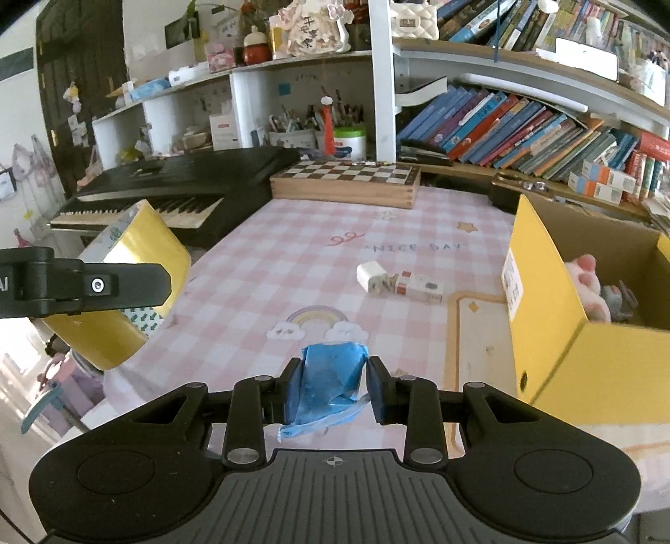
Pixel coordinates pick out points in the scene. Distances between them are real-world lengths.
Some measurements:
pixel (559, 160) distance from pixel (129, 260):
81.4 cm
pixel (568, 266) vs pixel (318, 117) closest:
pixel (568, 266)
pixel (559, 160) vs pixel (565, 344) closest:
pixel (565, 344)
